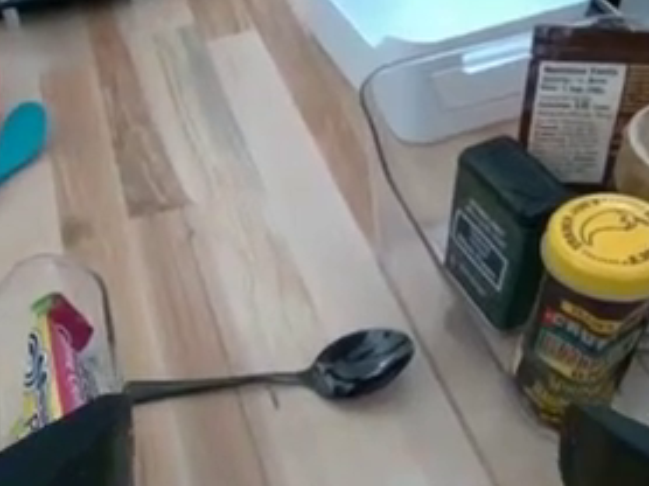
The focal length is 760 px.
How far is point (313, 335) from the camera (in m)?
0.41
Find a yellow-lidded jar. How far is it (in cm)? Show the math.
Pixel: (610, 248)
Opposite edges: (543, 285), (641, 335)
Apparent span = √((641 − 543)² + (335 − 285)²) = 110 px
True span ≈ 4.3 cm
Depth = focal length × true span ÷ apparent span = 760 × 4.3 ÷ 110 = 29.7 cm
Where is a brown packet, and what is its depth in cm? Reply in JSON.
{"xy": [610, 66], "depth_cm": 36.3}
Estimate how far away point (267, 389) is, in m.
0.39
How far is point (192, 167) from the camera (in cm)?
50.9
